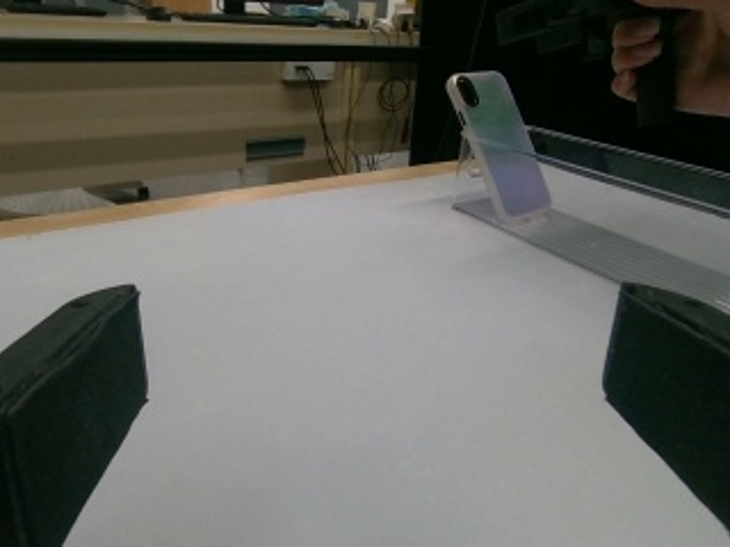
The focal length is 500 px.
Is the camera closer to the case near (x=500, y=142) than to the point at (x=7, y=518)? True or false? False.
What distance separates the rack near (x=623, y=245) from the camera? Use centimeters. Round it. Approx. 43 centimeters.
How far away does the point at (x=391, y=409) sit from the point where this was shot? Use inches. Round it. Approx. 9 inches.
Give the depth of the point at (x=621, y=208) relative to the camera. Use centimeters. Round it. Approx. 41 centimeters.
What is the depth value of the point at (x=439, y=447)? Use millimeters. Approx. 216 millimeters.
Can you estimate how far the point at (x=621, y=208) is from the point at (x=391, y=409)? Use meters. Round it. Approx. 0.29 meters.
